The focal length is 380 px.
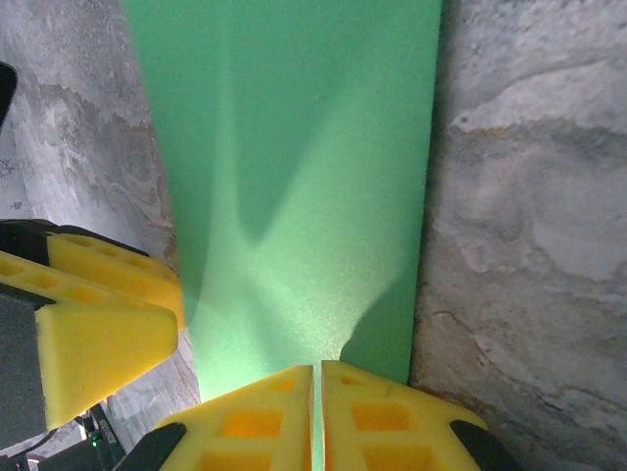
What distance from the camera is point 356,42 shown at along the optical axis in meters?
0.069

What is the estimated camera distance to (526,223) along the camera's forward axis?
0.179ft

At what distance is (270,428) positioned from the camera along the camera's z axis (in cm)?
7.1

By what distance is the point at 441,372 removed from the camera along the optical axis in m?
0.071

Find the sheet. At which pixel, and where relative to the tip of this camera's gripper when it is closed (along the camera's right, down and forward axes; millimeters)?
(294, 128), offset (-6, -60, -7)

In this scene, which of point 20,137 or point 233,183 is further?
point 20,137

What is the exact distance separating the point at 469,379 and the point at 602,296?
2.7 centimetres

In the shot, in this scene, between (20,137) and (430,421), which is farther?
(20,137)

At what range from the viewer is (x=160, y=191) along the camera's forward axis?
6.17 inches

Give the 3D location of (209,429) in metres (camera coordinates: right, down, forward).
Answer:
(-0.017, 0.032, 0.062)

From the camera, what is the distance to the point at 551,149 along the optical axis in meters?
0.050

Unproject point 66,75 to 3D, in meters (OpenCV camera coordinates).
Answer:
(-0.152, -0.099, 0.232)

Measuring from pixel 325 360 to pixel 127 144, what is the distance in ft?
0.462

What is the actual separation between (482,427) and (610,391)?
2.0 cm

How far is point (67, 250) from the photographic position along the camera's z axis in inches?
5.82

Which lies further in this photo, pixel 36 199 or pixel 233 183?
pixel 36 199

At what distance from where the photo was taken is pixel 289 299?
102mm

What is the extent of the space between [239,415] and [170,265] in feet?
0.358
